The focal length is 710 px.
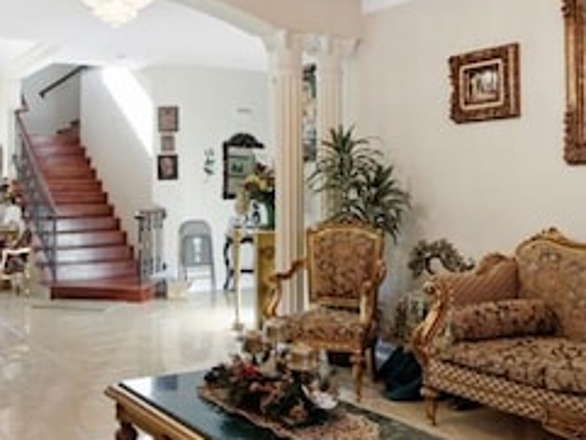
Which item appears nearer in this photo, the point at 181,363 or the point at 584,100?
the point at 584,100

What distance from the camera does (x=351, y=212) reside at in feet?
18.5

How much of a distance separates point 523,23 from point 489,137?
0.80m

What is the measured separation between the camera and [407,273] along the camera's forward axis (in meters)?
5.75

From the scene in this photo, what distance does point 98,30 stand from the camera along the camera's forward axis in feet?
24.8

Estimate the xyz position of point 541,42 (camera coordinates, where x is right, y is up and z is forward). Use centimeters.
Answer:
(162, 118, 472)

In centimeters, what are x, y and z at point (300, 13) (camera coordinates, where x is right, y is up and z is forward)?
(5, 169, 569)

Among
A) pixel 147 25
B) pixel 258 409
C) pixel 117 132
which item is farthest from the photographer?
pixel 117 132

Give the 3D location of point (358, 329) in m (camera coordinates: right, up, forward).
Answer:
(0.43, -0.73, 4.84)

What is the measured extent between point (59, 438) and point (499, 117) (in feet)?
11.5

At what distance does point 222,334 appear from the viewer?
6.85 meters

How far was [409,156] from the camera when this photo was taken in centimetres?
567

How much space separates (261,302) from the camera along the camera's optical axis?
5988mm

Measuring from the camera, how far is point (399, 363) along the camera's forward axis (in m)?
4.90

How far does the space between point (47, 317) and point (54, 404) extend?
128 inches

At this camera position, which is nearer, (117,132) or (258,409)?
(258,409)

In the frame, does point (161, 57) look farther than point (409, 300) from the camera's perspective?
Yes

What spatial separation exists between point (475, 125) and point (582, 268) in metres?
1.37

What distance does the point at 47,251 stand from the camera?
9108 millimetres

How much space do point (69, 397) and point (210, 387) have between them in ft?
7.27

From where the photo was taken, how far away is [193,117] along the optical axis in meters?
9.76

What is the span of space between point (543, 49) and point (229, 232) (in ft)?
19.3

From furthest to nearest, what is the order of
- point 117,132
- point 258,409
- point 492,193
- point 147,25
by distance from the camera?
point 117,132, point 147,25, point 492,193, point 258,409
